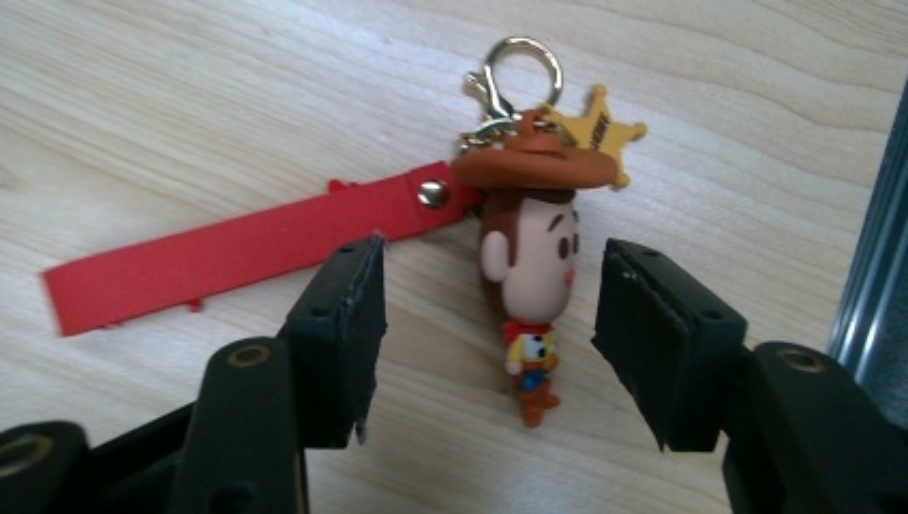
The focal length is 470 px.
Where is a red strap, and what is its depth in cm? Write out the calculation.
Position in the image: (146, 277)
Edge pixels: (53, 303), (471, 190)
Size in the image = sqrt((471 - 53)^2 + (303 - 190)^2) = 433 px
Real size: about 10.3 cm
Depth = focal length * real size / size in the image = 470 * 10.3 / 433 = 11.2 cm
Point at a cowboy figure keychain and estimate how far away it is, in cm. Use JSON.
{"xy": [521, 161], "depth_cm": 8.3}
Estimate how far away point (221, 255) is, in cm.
11.4
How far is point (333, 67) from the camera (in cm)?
12.8
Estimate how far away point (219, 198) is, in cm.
12.4
